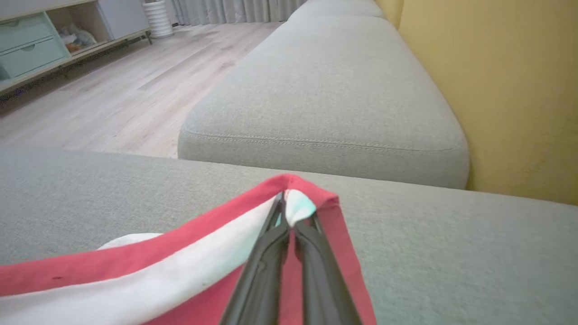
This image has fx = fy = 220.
Answer this for the image: the point at (467, 192) closer to the camera than the point at (356, 150)? Write 1 for yes and 0 for no.
Answer: 1
Answer this for the image: the point at (156, 274) closer to the camera than the point at (185, 30)? Write 1 for yes and 0 for no.
Answer: 1
Answer this for the image: the point at (371, 212) closer to the camera than the point at (106, 15)? Write 1 for yes and 0 for no.
Answer: 1
